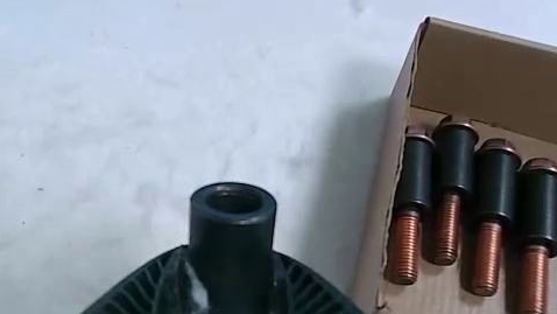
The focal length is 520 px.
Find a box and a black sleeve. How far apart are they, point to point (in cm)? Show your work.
Box: at (520, 78), depth ~ 23.9 cm
Black sleeve: at (232, 265), depth ~ 11.9 cm
Offset in the image plane ~ 14.2 cm
Depth offset = 23.9 - 11.9 = 12.0 cm
Total distance = sqrt(offset in the image plane**2 + depth offset**2) = sqrt(14.2**2 + 12.0**2) = 18.6 cm
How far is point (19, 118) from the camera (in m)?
0.25
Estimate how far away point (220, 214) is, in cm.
11.7
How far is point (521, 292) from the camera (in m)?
0.21
